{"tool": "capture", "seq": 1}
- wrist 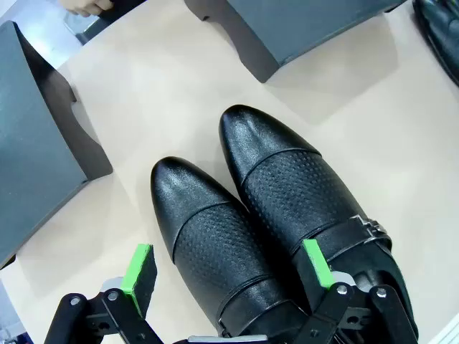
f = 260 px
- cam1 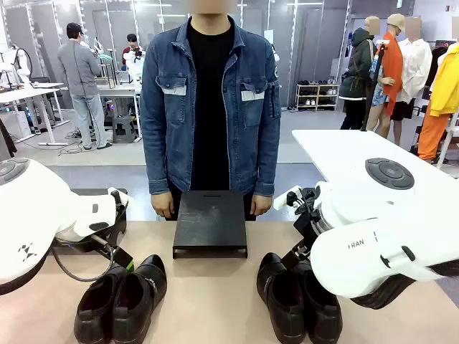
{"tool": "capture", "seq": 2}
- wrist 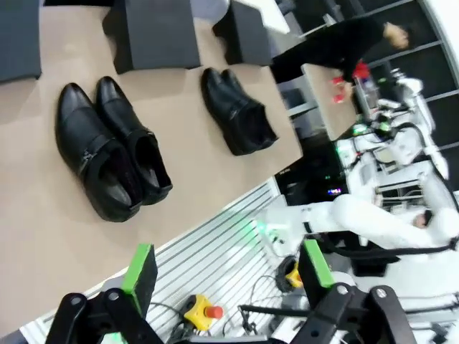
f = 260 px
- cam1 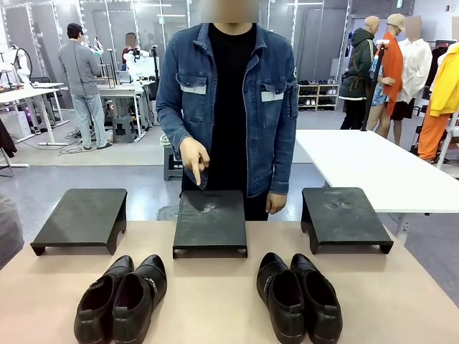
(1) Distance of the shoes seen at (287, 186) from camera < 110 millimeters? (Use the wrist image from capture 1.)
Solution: No
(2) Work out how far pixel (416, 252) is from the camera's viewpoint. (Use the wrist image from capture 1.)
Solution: Around 226 millimeters
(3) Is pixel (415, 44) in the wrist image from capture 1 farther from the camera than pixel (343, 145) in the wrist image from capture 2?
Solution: No
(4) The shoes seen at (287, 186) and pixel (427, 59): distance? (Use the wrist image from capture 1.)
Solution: Around 281 millimeters
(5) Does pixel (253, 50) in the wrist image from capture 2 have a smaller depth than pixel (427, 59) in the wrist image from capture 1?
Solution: No
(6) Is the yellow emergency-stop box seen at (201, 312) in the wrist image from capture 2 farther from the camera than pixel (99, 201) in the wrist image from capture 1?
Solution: Yes
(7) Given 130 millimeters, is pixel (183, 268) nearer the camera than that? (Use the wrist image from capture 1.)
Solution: No
